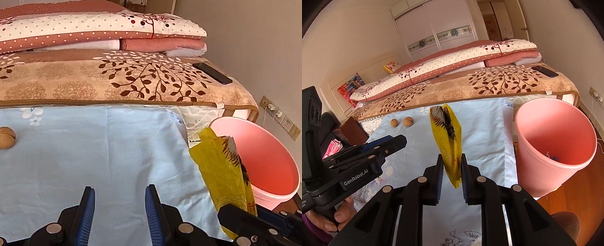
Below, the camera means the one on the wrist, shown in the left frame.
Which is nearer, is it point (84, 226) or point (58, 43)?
point (84, 226)

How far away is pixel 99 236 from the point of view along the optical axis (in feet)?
0.615

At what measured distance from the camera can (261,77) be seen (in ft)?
4.555

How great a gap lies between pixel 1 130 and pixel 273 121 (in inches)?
61.22

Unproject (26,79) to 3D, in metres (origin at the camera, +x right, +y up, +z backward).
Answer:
(-0.311, 0.118, -0.419)

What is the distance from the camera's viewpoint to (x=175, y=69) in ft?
2.082

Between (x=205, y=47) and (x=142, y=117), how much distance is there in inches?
23.76

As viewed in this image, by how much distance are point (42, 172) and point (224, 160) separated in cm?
22.9

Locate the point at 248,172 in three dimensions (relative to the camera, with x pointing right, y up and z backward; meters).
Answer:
(0.256, -0.118, -0.451)

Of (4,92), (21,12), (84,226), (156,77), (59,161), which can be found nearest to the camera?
(84,226)

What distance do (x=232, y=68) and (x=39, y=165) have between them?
5.936 ft

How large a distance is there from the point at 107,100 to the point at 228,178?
0.389 meters

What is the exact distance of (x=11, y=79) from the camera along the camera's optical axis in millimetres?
407

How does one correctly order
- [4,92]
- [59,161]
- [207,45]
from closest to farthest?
[59,161] → [4,92] → [207,45]

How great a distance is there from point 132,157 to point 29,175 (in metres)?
0.157

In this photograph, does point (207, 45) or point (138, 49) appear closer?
point (138, 49)

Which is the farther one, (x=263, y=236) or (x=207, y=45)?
(x=207, y=45)

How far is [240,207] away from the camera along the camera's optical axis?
0.428 feet

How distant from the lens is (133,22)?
0.623 meters

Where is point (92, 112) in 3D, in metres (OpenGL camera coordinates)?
(-0.110, 0.021, -0.358)

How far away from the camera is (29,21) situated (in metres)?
0.509

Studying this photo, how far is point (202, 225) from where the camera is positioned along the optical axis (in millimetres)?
224

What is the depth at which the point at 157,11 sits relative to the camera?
2.741 meters
